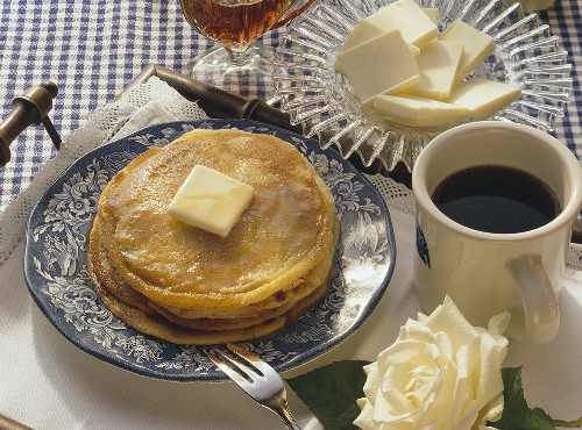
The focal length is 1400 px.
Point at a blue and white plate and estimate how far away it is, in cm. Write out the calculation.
Pixel: (182, 360)
Endpoints: (25, 263), (395, 259)
Size in the image = sqrt((395 - 25)**2 + (263 - 259)**2) = 370 px
Actual size ~ 22.3 cm
Distance from the camera = focal length * actual size / size in the image = 1400 * 22.3 / 370 = 84.4 cm
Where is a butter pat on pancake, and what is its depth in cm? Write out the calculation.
Pixel: (211, 200)
Endpoints: (170, 202), (252, 199)
Size in the image = sqrt((252 - 170)**2 + (202 - 199)**2) = 82 px
Actual size ~ 4.8 cm
Distance from the camera = focal length * actual size / size in the image = 1400 * 4.8 / 82 = 82.0 cm
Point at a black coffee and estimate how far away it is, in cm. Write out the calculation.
Pixel: (496, 199)
Endpoints: (433, 193), (559, 206)
Size in the image = sqrt((559 - 433)**2 + (206 - 193)**2) = 127 px
Actual size ~ 7.2 cm
Distance from the camera = focal length * actual size / size in the image = 1400 * 7.2 / 127 = 79.4 cm
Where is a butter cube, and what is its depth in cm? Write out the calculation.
Pixel: (418, 110)
Endpoints: (374, 105), (466, 116)
Size in the image = sqrt((466 - 374)**2 + (116 - 105)**2) = 93 px
Actual size ~ 6.2 cm
Distance from the camera = focal length * actual size / size in the image = 1400 * 6.2 / 93 = 93.3 cm
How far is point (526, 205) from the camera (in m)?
0.794
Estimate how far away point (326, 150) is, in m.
0.915
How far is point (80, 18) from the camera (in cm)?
119.9
